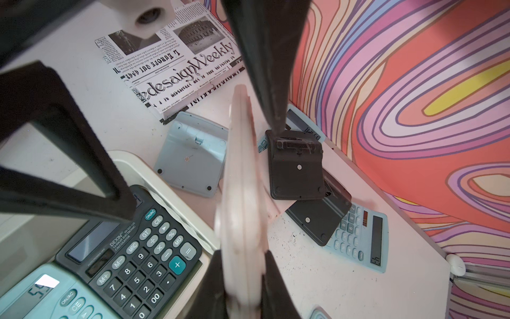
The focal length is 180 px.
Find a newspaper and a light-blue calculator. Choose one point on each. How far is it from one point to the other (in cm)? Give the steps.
Newspaper: pixel (172, 67), depth ≈ 35.5 cm
Light-blue calculator: pixel (358, 240), depth ≈ 38.8 cm
Difference in the image plane ≈ 51.6 cm
Depth difference = 38.8 - 35.5 = 3.3 cm
Distance = √(difference in the image plane² + depth difference²) = √(51.6² + 3.3²) = 51.7 cm
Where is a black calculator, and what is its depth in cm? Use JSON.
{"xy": [133, 260], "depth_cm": 24.4}
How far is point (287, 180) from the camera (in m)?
0.351
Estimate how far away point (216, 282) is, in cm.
7.0
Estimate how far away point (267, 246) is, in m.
0.068
